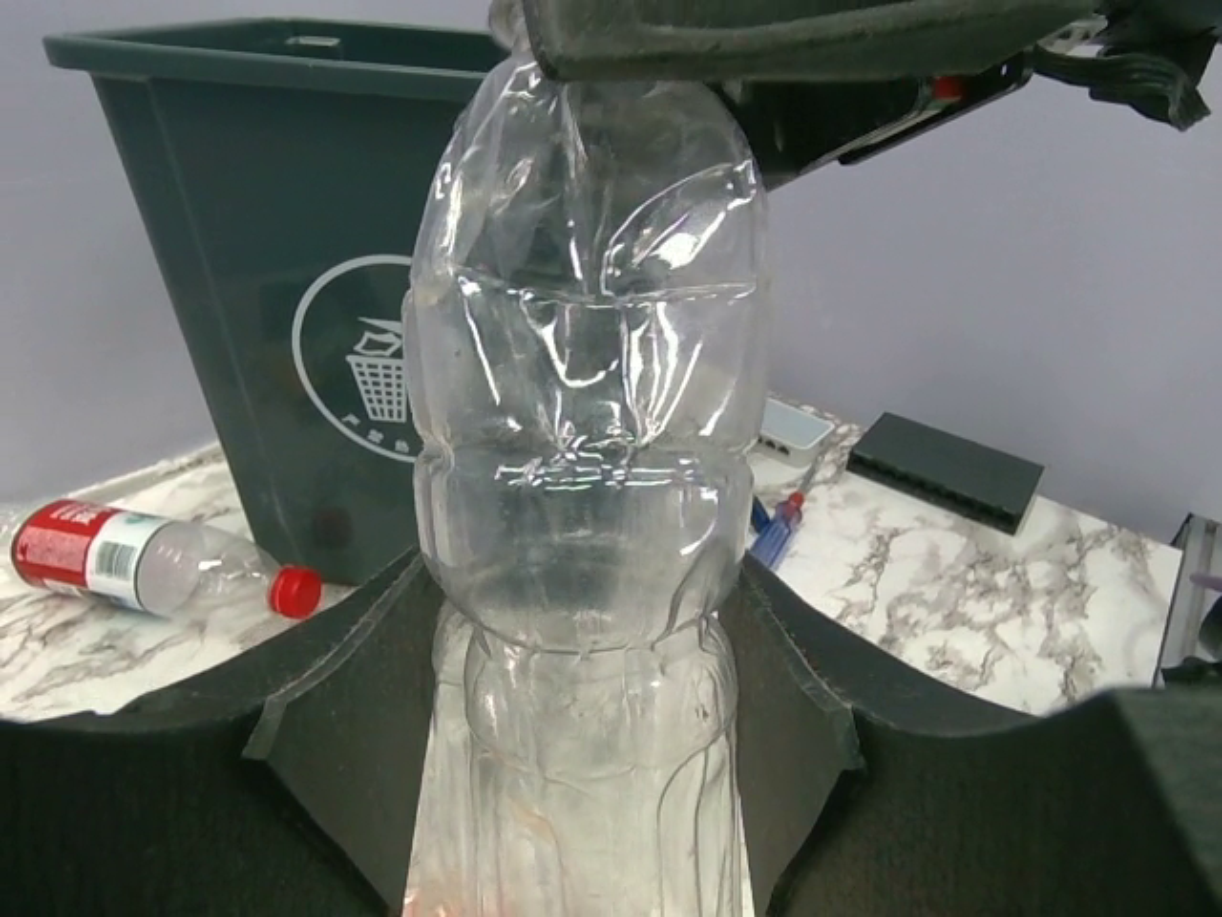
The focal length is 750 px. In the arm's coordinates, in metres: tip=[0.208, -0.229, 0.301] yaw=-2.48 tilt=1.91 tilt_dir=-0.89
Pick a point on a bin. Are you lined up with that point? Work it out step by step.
Bin: at (281, 142)
Going straight down, the gripper lands at: (583, 562)
Error right in the picture ≈ -0.156 m
Error up in the picture ≈ 0.259 m
Picture right, in the arm's axes = (cos(yaw), sin(yaw)) = (cos(-2.48), sin(-2.48)) = (-0.789, -0.614)
Picture up, in the arm's axes = (-sin(yaw), cos(yaw)) = (0.614, -0.789)
Move = error right * picture right + error up * picture up = -0.156 * (-0.789, -0.614) + 0.259 * (0.614, -0.789) = (0.282, -0.109) m
Goal = tip + move = (0.208, -0.229) + (0.282, -0.109) = (0.490, -0.338) m
Length of the move = sqrt(0.282^2 + (-0.109)^2) = 0.302 m
Lined up (within 0.02 m)? 0.302 >= 0.02, so no
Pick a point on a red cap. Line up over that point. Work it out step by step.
Red cap: at (294, 593)
Going straight down, the gripper lands at: (583, 562)
Error right in the picture ≈ -0.190 m
Error up in the picture ≈ 0.252 m, after correcting for the viewing angle (in raw pixels, the point is below the landing spot)
Picture right, in the arm's axes = (cos(yaw), sin(yaw)) = (cos(-2.48), sin(-2.48)) = (-0.789, -0.614)
Picture up, in the arm's axes = (-sin(yaw), cos(yaw)) = (0.614, -0.789)
Move = error right * picture right + error up * picture up = -0.190 * (-0.789, -0.614) + 0.252 * (0.614, -0.789) = (0.305, -0.082) m
Goal = tip + move = (0.208, -0.229) + (0.305, -0.082) = (0.513, -0.311) m
Length of the move = sqrt(0.305^2 + (-0.082)^2) = 0.316 m
Lined up before moving (within 0.02 m)? 0.316 >= 0.02, so no
